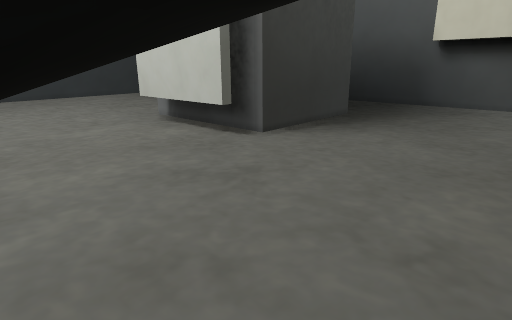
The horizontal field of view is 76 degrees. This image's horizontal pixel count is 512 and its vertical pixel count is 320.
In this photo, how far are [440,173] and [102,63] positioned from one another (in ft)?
3.646

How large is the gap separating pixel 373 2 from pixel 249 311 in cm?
299.2

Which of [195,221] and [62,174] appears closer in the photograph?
[195,221]

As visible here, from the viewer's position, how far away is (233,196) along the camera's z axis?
0.871 m

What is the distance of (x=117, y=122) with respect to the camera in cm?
201.5

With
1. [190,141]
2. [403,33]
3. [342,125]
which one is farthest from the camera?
[403,33]

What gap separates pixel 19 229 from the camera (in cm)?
70.4

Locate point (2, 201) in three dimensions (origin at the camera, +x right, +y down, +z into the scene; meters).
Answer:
(-0.660, 0.108, 0.850)

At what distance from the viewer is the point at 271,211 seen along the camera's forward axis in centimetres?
78.0

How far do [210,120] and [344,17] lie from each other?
1063 mm

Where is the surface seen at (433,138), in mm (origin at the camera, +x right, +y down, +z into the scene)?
(827, -100, 1522)

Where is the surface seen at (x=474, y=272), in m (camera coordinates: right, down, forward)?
(0.366, 0.189, 0.548)

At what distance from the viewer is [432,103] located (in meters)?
2.654

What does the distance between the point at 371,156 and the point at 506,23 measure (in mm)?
1752

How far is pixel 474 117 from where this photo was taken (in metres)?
2.096

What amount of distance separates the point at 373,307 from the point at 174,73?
1619 millimetres

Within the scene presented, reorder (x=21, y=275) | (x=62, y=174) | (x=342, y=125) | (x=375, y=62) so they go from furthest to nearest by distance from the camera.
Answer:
(x=375, y=62) > (x=342, y=125) > (x=62, y=174) > (x=21, y=275)

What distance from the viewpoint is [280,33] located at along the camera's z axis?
5.398 feet

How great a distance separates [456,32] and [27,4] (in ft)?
9.317

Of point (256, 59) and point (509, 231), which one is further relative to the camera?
point (256, 59)

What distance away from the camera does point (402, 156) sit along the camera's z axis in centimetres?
123.2

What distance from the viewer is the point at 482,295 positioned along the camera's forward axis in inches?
19.42

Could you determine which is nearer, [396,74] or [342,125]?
[342,125]
